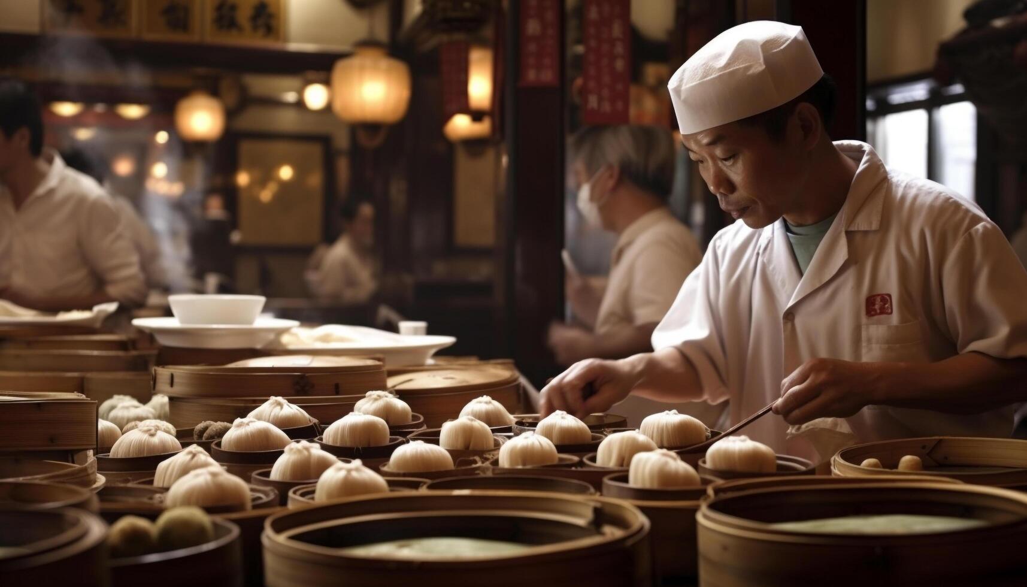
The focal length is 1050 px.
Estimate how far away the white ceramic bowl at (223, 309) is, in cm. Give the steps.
Endpoints: (169, 305), (264, 305)
True span ≈ 30.6 cm
Span in pixels = 264 - 169 = 95 px
Distance from the camera = focal length × true span / span in pixels = 1050 × 30.6 / 95 = 338.2 cm
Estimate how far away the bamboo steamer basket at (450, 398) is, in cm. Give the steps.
Endpoints: (390, 390), (517, 373)
True span ≈ 35.8 cm
Span in pixels = √((517 - 390)² + (390 - 373)²) = 128 px
Distance from the camera = focal length × true span / span in pixels = 1050 × 35.8 / 128 = 293.7 cm
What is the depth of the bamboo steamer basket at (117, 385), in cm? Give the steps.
Endpoints: (82, 388), (152, 387)
True span ≈ 22.5 cm
Span in pixels = √((152 - 82)² + (388 - 387)²) = 70 px
Distance from the camera = focal length × true span / span in pixels = 1050 × 22.5 / 70 = 337.5 cm
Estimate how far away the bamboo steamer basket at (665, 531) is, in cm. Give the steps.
Endpoints: (602, 480), (717, 480)
True span ≈ 16.2 cm
Span in pixels = 717 - 602 = 115 px
Distance from the camera = focal length × true span / span in pixels = 1050 × 16.2 / 115 = 147.9 cm
